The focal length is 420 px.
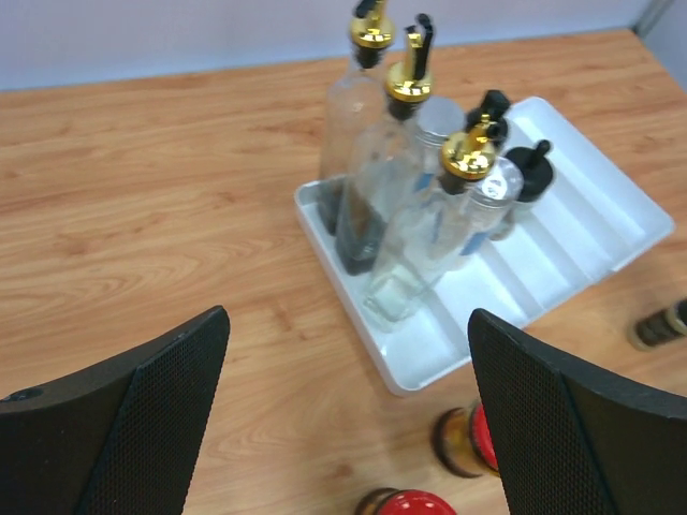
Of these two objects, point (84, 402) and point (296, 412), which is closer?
point (84, 402)

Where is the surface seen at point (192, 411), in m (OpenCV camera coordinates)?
(-0.044, 0.042, 0.116)

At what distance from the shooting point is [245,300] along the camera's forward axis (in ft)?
1.570

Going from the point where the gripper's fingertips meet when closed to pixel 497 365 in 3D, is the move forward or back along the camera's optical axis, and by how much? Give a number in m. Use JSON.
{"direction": "back", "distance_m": 0.030}

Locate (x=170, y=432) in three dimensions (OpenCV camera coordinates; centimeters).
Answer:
(-4.4, 4.2, 10.2)

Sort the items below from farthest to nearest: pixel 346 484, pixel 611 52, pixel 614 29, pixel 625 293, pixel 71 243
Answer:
1. pixel 614 29
2. pixel 611 52
3. pixel 625 293
4. pixel 71 243
5. pixel 346 484

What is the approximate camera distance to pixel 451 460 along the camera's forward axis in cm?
38.8

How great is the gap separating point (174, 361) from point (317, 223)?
428 millimetres

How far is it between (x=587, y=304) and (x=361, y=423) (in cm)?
32.2

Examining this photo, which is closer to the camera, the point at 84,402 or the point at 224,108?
the point at 84,402

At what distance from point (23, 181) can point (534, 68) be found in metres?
0.797

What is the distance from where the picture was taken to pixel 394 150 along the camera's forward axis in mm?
334

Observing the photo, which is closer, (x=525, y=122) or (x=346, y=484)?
(x=346, y=484)

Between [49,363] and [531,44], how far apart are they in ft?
2.880

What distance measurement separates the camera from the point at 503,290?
1.688ft

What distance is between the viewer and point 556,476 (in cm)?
8.6

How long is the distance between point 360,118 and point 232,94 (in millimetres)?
342

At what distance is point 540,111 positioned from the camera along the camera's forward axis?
63.7 cm

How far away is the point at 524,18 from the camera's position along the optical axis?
753 mm

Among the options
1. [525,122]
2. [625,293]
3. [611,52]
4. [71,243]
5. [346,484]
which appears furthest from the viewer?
[611,52]

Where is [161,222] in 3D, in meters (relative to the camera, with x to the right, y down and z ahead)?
(-0.233, -0.047, 0.512)

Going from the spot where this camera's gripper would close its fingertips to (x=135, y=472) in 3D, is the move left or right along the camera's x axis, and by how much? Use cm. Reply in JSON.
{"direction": "left", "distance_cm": 4.3}

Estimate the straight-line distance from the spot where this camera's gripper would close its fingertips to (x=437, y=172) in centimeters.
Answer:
16.0

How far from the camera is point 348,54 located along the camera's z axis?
70.6cm

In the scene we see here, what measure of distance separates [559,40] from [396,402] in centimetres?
73.6

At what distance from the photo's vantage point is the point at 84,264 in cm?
47.7

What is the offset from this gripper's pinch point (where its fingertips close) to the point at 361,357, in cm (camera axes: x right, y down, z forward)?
(1.3, 8.7, 31.4)
